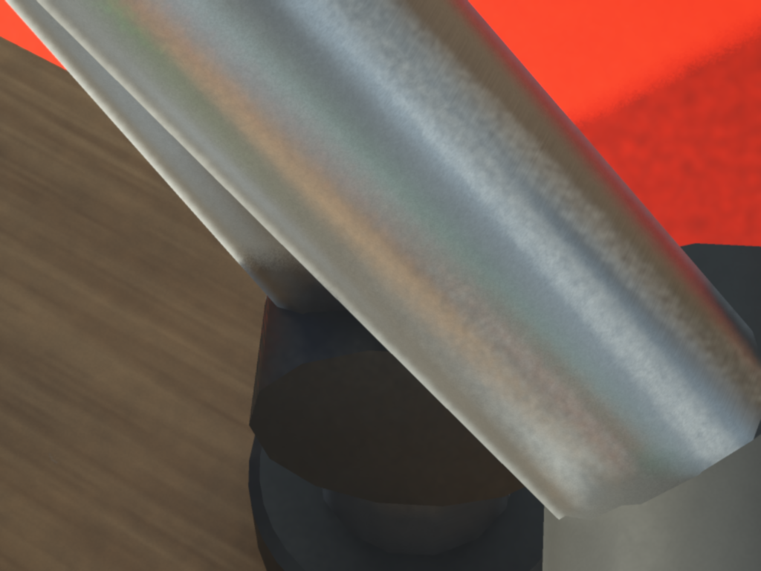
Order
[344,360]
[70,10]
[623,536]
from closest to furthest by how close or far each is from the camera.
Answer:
[70,10]
[623,536]
[344,360]

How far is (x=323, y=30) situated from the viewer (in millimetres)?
344

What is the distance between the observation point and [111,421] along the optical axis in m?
0.64

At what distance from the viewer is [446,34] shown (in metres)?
0.36

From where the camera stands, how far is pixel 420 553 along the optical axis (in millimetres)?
572

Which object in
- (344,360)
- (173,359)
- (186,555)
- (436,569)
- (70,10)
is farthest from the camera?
(173,359)

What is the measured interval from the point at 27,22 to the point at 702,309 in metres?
0.16

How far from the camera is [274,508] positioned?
0.58 meters

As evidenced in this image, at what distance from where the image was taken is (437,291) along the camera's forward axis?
1.224ft

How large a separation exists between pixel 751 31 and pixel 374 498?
128.7 centimetres

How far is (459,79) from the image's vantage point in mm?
361

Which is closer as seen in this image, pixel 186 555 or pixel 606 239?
pixel 606 239

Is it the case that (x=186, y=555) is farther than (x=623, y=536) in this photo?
Yes

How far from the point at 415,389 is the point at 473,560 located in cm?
13.1

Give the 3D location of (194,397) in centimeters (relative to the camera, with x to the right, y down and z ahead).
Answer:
(-6.7, 4.0, 64.5)

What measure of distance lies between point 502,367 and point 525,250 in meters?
0.03

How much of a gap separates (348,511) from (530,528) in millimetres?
61

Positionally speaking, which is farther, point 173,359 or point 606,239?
point 173,359

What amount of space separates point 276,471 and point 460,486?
10.6 centimetres

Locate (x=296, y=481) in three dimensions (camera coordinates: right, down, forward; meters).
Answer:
(-0.028, 0.064, 0.587)

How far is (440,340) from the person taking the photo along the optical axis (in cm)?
38.4

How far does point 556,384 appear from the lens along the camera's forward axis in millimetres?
387

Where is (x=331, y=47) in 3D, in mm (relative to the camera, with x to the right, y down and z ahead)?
(-9, -46, 346)
